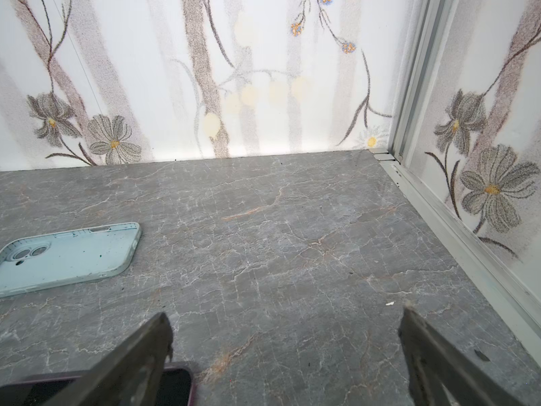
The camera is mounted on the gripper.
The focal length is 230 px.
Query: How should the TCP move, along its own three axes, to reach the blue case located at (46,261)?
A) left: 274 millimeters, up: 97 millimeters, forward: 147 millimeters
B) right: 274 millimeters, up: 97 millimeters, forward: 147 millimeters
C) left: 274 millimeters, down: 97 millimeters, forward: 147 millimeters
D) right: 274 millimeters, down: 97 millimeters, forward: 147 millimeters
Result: C)
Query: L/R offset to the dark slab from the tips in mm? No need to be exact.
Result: right: 2 millimeters
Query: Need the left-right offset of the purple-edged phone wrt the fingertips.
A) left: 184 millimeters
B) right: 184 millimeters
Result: A)
